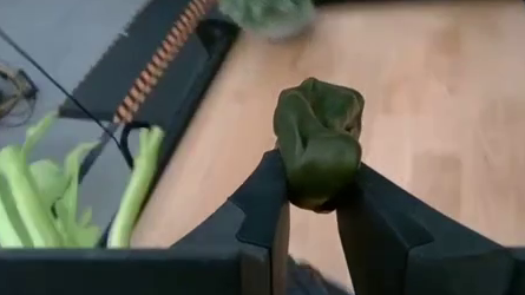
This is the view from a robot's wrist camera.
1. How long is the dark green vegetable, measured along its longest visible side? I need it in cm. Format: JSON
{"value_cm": 3.6}
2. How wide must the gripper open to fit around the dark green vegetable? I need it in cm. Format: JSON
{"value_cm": 2.1}
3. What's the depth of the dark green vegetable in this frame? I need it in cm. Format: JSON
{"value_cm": 9.0}
